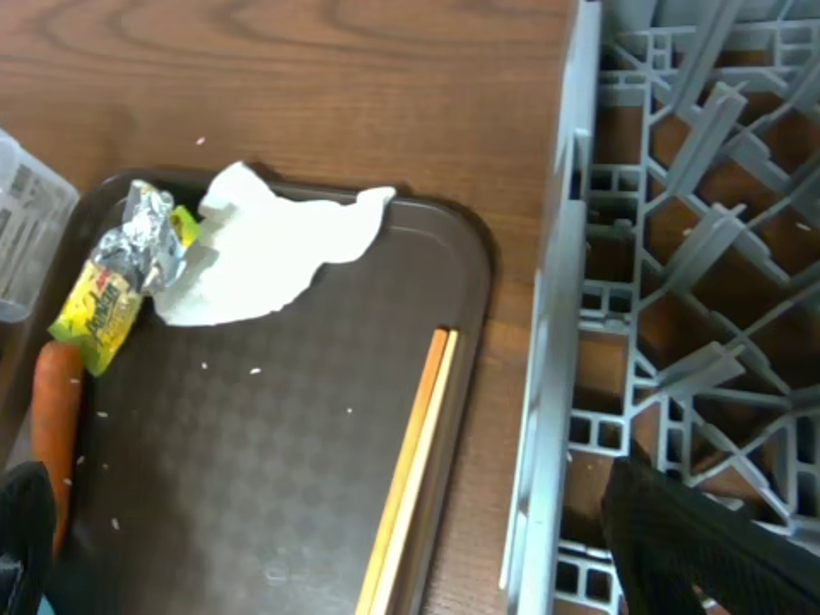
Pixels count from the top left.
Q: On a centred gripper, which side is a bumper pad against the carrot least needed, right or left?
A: right
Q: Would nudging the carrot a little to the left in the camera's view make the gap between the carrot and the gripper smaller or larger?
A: larger
